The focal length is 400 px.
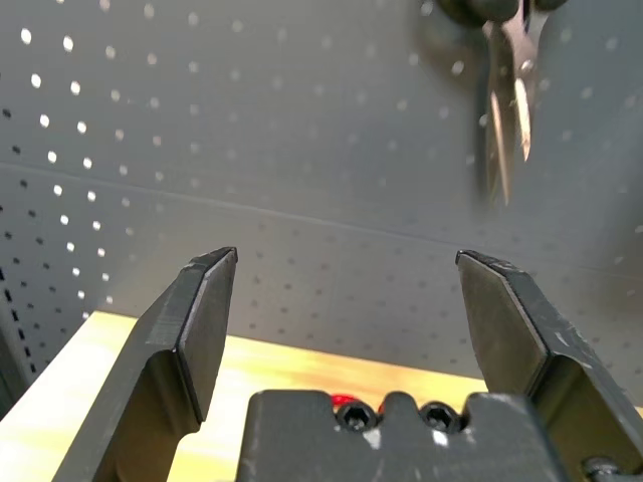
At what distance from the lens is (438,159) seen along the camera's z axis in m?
0.23

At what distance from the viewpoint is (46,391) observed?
264mm

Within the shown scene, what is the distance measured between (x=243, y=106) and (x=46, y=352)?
29.1 centimetres

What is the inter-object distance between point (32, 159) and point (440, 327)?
30.6cm

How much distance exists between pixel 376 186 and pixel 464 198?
55 mm

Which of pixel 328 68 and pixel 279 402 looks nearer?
pixel 279 402

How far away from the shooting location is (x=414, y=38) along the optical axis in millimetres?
204

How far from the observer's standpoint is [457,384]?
318mm

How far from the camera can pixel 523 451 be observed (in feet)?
0.17

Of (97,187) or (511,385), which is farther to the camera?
(97,187)

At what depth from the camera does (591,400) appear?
0.07 metres

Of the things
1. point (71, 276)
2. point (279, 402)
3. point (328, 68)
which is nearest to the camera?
point (279, 402)

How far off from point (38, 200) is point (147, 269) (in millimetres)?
85

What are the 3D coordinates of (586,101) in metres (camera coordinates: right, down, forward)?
(0.144, -0.076, 0.212)

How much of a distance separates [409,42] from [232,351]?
247 millimetres

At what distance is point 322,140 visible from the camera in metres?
0.23

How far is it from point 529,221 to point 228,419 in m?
0.24

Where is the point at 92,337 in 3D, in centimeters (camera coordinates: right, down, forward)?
(-17.4, 7.3, 30.2)

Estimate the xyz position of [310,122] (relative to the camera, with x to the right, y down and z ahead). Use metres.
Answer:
(-0.005, -0.070, 0.230)

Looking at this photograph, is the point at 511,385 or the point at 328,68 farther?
the point at 328,68

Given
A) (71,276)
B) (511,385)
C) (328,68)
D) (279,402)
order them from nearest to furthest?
(279,402), (511,385), (328,68), (71,276)

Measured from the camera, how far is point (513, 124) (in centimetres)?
20.8

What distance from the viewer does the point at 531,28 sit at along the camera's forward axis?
0.17 metres
